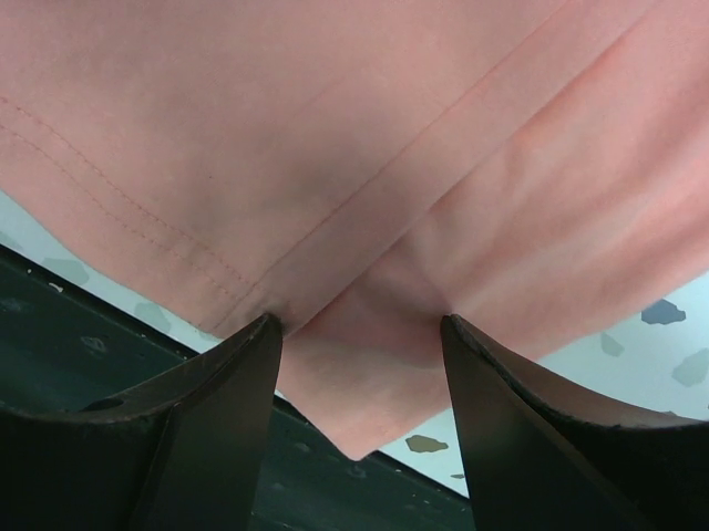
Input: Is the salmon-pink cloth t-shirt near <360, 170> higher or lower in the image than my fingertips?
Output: Higher
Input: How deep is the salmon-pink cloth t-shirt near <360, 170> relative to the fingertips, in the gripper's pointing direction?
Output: Approx. 0.022 m
